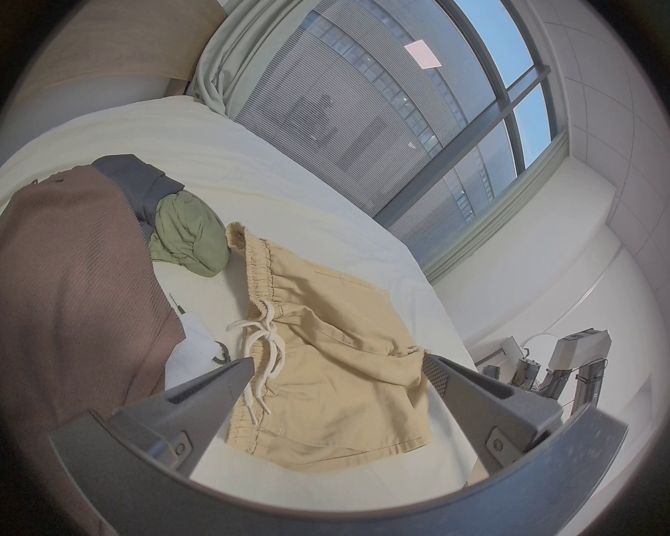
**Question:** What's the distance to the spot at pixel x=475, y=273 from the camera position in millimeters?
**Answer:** approx. 1693 millimetres

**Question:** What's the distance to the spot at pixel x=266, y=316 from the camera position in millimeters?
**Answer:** approx. 188 millimetres

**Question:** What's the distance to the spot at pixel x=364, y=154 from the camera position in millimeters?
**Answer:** approx. 1131 millimetres

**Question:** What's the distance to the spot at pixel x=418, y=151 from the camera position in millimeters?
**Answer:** approx. 1158 millimetres

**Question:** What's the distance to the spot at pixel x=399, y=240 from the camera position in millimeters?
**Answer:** approx. 1646 millimetres

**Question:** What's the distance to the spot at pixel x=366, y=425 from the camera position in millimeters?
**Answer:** approx. 206 millimetres

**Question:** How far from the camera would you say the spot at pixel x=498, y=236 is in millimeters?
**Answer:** approx. 1559 millimetres

